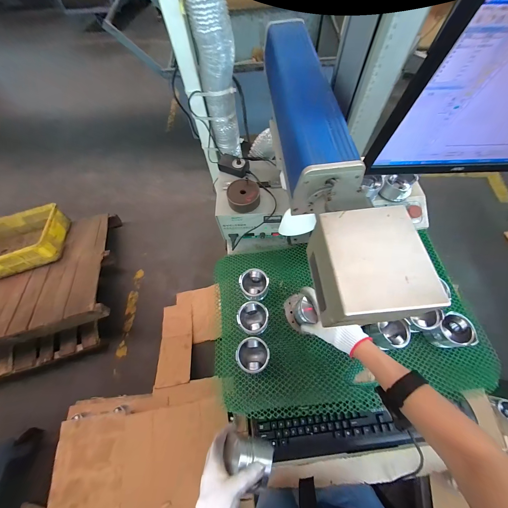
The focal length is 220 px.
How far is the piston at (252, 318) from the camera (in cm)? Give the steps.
Edge pixels: (252, 301), (252, 335)
Real size ≈ 8.7 cm
Size in pixels = 335 - 301 = 34 px
Depth = focal length × real size / size in pixels = 220 × 8.7 / 34 = 56.3 cm
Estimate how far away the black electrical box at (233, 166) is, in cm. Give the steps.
Edge pixels: (218, 160), (249, 170)
Real size ≈ 9.7 cm
Size in pixels = √((249 - 218)² + (170 - 160)²) = 33 px
Depth = focal length × real size / size in pixels = 220 × 9.7 / 33 = 64.7 cm
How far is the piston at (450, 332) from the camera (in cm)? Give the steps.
Edge pixels: (423, 333), (477, 333)
Real size ≈ 13.2 cm
Size in pixels = 477 - 423 = 54 px
Depth = focal length × real size / size in pixels = 220 × 13.2 / 54 = 53.8 cm
